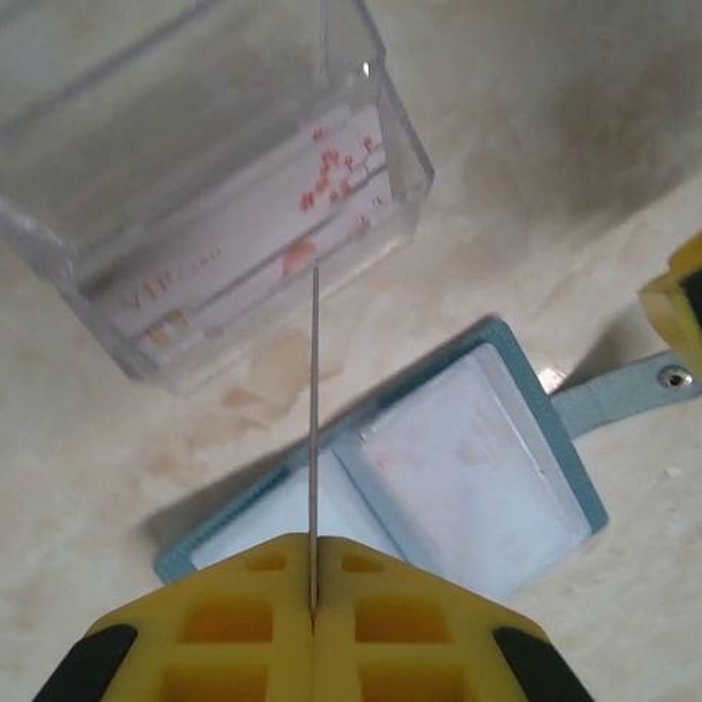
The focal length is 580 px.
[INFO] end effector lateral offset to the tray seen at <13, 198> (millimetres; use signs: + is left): 99
